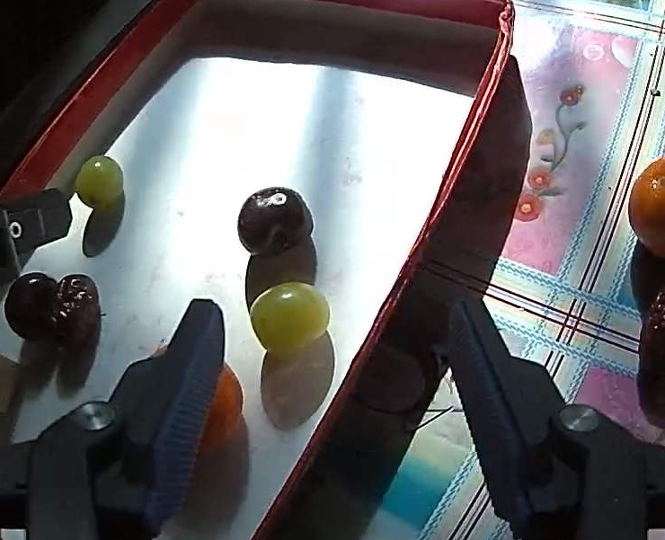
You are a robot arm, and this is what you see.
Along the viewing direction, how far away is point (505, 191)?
20.1 centimeters
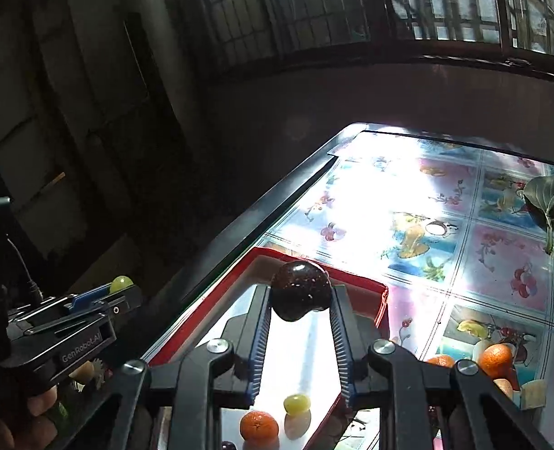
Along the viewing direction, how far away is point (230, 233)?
48.7 centimeters
